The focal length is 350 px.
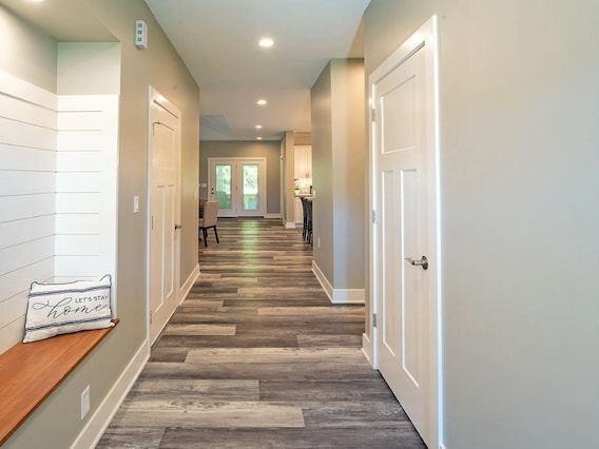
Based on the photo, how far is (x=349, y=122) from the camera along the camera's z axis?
3.81 m

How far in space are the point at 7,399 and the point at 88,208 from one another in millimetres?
1015

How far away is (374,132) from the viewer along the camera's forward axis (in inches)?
92.0

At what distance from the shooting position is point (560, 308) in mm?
920

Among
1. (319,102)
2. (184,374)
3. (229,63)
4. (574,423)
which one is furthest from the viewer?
(319,102)

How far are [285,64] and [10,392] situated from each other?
12.0 ft

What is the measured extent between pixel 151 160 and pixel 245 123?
608 cm

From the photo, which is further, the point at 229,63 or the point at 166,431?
the point at 229,63

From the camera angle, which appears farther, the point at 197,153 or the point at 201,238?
the point at 201,238

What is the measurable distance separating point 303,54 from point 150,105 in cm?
179

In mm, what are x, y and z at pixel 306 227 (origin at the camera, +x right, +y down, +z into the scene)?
(150, 62, 8214)

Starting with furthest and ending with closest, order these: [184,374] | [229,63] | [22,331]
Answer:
1. [229,63]
2. [184,374]
3. [22,331]

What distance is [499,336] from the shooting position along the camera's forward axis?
1163 mm

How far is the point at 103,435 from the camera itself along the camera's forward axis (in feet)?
5.63

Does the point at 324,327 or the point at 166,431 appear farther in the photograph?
the point at 324,327

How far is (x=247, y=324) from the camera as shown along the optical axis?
3.22 meters

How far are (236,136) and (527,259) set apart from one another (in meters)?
10.7

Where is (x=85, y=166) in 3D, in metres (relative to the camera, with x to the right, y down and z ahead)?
(-1.19, -0.32, 1.93)

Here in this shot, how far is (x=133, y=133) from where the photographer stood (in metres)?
2.18

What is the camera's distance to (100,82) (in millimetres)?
1922

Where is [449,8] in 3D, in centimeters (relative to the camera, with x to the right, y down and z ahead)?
(59, -85, 142)

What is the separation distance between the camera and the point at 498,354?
117 centimetres

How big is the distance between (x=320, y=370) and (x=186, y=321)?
1.44 metres
